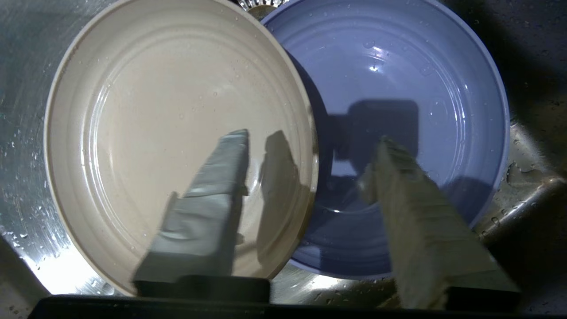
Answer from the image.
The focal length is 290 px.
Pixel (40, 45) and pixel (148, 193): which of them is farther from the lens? pixel (40, 45)
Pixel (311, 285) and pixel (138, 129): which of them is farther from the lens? pixel (311, 285)
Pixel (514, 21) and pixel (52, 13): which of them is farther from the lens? pixel (52, 13)
